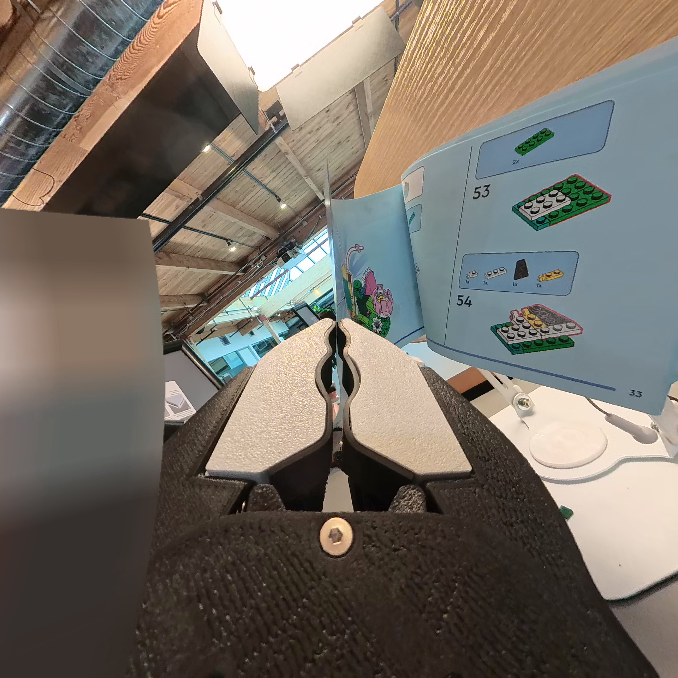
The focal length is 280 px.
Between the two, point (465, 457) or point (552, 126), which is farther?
point (552, 126)

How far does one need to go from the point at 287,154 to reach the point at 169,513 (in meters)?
4.51

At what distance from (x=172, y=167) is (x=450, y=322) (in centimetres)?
232.3

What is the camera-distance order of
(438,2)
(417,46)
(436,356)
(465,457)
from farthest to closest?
(436,356)
(417,46)
(438,2)
(465,457)

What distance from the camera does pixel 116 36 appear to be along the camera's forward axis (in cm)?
132.1

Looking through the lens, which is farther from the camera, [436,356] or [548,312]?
[436,356]

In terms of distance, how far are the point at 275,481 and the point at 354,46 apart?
26.64 inches

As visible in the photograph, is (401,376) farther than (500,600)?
Yes

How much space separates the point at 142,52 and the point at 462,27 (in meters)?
2.41

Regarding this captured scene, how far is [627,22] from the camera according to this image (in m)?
0.11

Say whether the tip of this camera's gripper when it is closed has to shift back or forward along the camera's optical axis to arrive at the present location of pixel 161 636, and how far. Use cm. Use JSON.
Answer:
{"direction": "back", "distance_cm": 10.4}

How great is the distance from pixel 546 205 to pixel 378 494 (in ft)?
0.47

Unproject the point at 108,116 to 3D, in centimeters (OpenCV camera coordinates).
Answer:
(-148.4, -143.2, 183.0)

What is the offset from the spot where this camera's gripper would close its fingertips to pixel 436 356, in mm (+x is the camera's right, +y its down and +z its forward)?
(210, 48, 468)

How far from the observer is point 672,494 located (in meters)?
0.19

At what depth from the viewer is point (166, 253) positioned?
14.790ft

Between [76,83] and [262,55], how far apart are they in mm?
1688

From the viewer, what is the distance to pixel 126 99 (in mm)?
1799

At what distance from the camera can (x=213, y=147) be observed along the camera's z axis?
3.27 metres

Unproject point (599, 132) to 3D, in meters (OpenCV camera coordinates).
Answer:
(0.103, -0.081, 0.112)

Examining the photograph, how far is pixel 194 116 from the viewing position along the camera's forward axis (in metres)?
1.76

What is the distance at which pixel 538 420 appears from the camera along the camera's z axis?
0.32m

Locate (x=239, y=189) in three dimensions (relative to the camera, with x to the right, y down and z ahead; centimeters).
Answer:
(-148.2, -224.3, 425.6)

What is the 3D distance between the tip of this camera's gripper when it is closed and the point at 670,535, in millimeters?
242

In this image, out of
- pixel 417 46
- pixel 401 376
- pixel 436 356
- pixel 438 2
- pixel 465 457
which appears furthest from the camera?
pixel 436 356

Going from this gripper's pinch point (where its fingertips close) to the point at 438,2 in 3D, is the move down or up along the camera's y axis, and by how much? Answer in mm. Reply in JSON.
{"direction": "up", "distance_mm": 207}

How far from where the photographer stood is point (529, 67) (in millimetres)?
147
